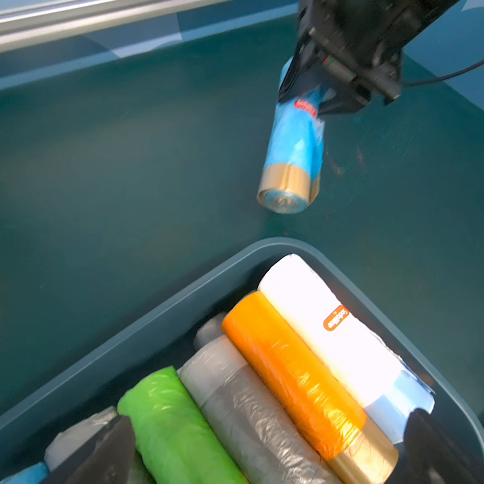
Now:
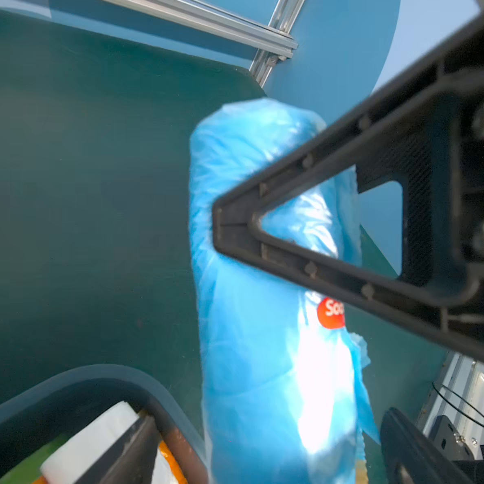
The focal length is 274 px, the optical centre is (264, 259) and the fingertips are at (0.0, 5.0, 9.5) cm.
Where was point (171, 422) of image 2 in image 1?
[328, 272]
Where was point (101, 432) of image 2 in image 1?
[288, 270]
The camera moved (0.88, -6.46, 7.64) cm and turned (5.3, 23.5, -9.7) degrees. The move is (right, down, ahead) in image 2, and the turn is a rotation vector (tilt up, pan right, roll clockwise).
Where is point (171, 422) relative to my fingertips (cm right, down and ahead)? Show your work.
Match in image 1: (328, 272)
Lens distortion: small
With the camera's turn undone = (328, 272) rotated by (-5.3, -23.5, 9.7) degrees = (209, 299)
Parallax in y = 299 − 422 = -123 px
Pixels from centre = 299 − 259 = 40 px
Depth = (focal length × move down − pixels from centre × move ahead) / parallax = (274 × (-6.46) − 40 × 7.64) / (-123) = (-1770.04 − 305.6) / (-123) = -2075.64 / (-123) = 16.9 cm
Right of the camera ≈ -5.7 cm
Down from the camera ≈ 9.3 cm
Offset = (right, down, depth) − fingertips = (-5.7, 9.3, 16.9) − (0.0, 5.0, 9.5) = (-5.7, 4.3, 7.4) cm
Would closing now pinch that exact spot? no
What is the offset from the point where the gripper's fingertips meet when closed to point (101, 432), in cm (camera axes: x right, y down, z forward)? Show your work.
Match in image 1: (288, 270)
Lens distortion: small
With the camera's turn undone = (288, 270) rotated by (-5.3, -23.5, 9.7) degrees = (168, 291)
Parallax in y = 291 − 432 = -141 px
Pixels from centre = 291 − 259 = 32 px
Depth = (focal length × move down − pixels from centre × move ahead) / parallax = (274 × (-6.46) − 32 × 7.64) / (-141) = (-1770.04 − 244.48) / (-141) = -2014.52 / (-141) = 14.3 cm
Right of the camera ≈ -8.6 cm
Down from the camera ≈ 8.4 cm
Offset = (right, down, depth) − fingertips = (-8.6, 8.4, 14.3) − (0.0, 5.0, 9.5) = (-8.6, 3.4, 4.8) cm
Would closing now pinch that exact spot? no
